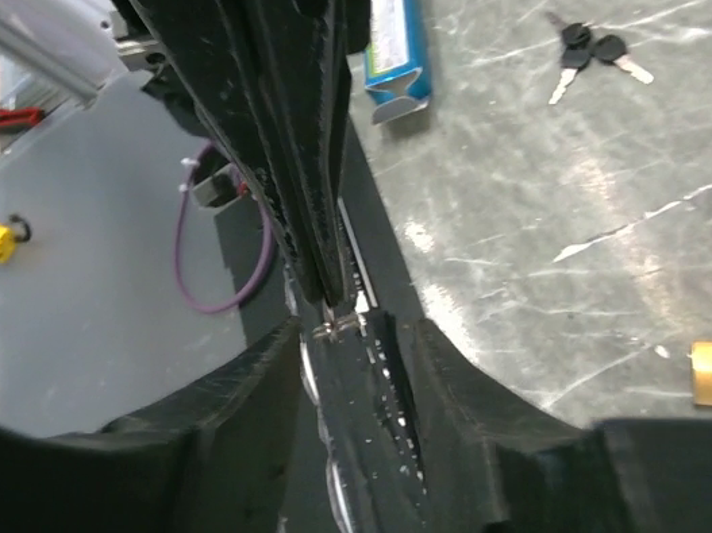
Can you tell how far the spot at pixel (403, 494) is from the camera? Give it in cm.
36.5
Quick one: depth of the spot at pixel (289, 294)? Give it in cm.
46.4
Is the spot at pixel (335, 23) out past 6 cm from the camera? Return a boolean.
true
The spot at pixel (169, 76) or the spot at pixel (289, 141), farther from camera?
spot at pixel (169, 76)
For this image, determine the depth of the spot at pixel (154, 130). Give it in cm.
64.5
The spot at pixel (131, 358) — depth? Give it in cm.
53.6
